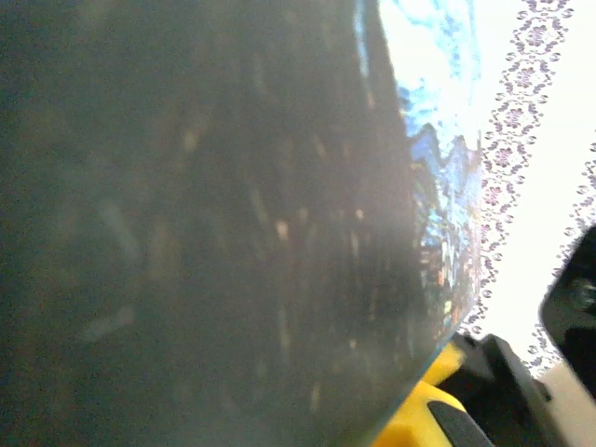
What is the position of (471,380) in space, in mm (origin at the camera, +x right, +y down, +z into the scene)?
(65, 56, 131)

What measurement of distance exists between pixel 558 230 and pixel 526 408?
1.635 feet

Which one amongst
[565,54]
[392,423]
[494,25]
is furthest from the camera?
[494,25]

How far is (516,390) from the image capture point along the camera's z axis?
128mm

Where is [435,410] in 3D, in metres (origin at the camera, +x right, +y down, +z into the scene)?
(0.024, 0.031, 0.061)

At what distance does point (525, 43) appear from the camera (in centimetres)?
53.5

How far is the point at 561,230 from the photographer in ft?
1.69

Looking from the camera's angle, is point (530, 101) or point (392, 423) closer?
point (392, 423)

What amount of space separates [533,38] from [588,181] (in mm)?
222

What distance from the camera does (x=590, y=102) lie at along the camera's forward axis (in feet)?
1.63

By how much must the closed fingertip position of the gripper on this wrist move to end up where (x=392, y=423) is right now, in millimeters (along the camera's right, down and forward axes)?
(15, -2, -35)

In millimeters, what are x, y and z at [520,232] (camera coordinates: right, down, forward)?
(340, 9, 541)

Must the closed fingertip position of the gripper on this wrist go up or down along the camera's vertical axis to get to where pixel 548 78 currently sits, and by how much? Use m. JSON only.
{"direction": "up", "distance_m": 0.247}

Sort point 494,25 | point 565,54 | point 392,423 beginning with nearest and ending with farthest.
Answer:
point 392,423
point 565,54
point 494,25

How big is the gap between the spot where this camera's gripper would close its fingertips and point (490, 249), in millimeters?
558

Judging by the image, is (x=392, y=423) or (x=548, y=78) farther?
(x=548, y=78)

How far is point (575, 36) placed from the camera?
506 mm

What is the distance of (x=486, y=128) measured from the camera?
1.846 feet

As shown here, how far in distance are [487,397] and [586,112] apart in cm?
54.3

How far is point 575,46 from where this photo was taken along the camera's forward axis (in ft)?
1.66

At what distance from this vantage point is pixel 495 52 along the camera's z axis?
0.55 m

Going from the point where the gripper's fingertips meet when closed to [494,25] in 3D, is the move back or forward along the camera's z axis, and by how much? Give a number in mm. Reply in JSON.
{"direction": "forward", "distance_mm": 460}

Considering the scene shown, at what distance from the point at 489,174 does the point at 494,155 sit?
0.03 meters

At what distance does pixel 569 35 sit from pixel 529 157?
0.17 metres

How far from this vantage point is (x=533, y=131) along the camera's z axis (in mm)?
532
